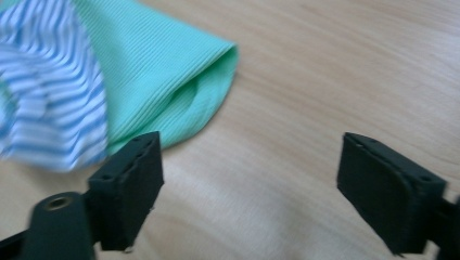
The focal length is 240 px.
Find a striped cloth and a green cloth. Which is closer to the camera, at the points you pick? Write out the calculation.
Striped cloth: at (53, 121), depth ≈ 13.0 cm
Green cloth: at (168, 64), depth ≈ 15.3 cm
Compare the depths: 13.0 < 15.3
Closer to the camera: striped cloth
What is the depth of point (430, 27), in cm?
21.0
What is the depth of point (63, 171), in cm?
13.3
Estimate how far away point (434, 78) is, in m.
0.18
